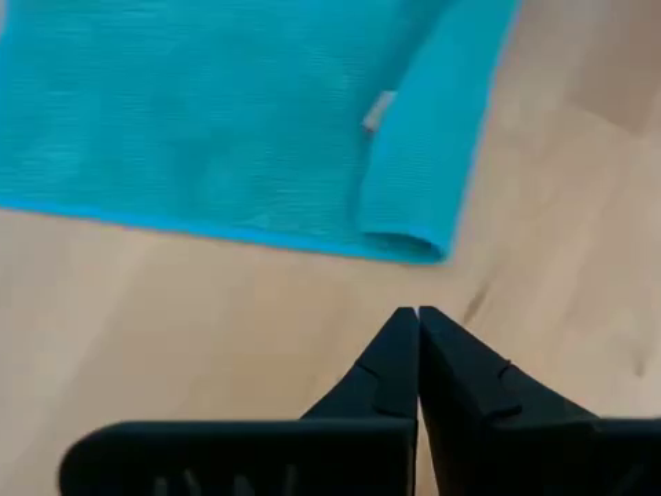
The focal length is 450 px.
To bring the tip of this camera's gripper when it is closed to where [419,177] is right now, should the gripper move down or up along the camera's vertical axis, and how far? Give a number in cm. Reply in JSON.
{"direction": "up", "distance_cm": 5.3}

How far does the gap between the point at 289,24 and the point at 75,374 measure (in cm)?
19.1

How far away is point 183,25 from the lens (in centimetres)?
22.6

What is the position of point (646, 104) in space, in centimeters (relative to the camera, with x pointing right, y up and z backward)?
(17.3, 7.9, -22.9)

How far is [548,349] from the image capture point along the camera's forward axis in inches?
8.10

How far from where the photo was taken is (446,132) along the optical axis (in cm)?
21.2

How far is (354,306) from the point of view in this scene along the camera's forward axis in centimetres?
20.7

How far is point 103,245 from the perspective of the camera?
0.207 m

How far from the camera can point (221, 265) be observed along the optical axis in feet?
0.682

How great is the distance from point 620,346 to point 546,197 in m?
0.082

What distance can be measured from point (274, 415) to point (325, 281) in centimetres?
6.3

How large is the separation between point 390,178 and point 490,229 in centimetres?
5.7

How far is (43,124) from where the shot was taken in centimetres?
21.6

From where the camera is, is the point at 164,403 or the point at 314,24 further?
the point at 314,24

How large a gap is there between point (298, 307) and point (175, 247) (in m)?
0.062

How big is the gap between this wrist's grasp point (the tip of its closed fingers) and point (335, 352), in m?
0.100

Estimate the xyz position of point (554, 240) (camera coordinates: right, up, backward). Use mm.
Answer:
(113, 4, -215)

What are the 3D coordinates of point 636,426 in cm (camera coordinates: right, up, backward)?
(2.4, -1.4, -3.3)

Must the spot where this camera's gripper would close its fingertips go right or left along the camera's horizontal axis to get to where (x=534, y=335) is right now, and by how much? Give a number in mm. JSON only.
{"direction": "right", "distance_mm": 79}

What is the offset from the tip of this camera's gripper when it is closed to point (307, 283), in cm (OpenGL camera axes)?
(-3.0, 0.4, -10.0)

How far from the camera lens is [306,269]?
0.209 metres

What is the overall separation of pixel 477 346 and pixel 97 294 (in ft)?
0.590

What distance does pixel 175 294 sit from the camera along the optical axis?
0.673ft
